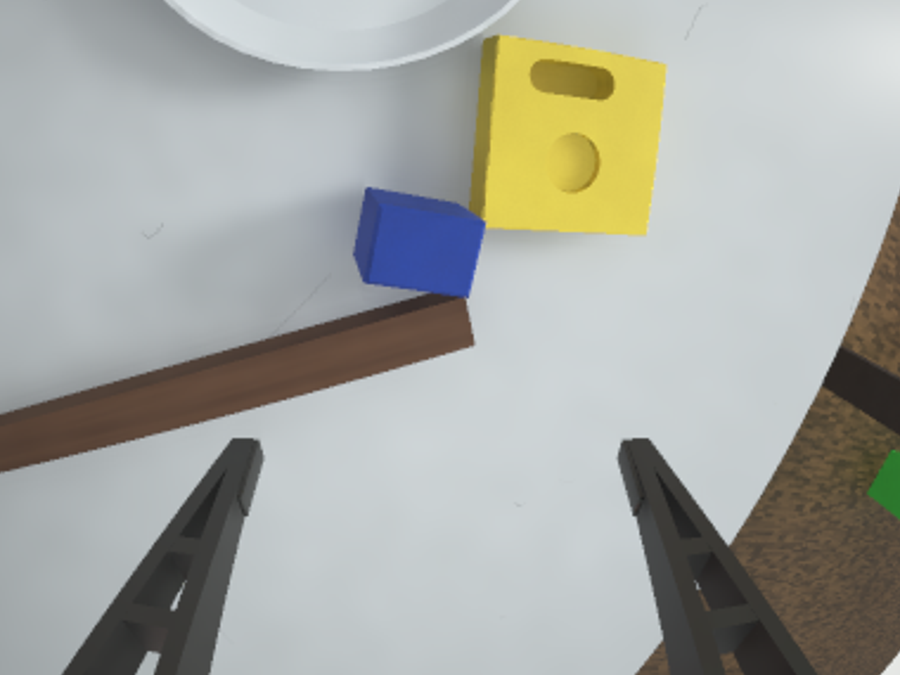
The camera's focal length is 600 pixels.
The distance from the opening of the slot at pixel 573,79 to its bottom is 1.3 centimeters.
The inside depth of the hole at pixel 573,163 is 0.4 centimeters.
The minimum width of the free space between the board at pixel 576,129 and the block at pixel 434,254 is 0.5 centimeters.
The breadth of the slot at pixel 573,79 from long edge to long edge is 1.1 centimeters.
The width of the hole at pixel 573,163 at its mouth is 2.0 centimeters.
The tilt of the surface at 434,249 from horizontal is 0 deg.
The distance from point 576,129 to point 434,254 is 6.7 centimeters.
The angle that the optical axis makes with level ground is 64 deg.
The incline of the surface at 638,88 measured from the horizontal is 0 deg.
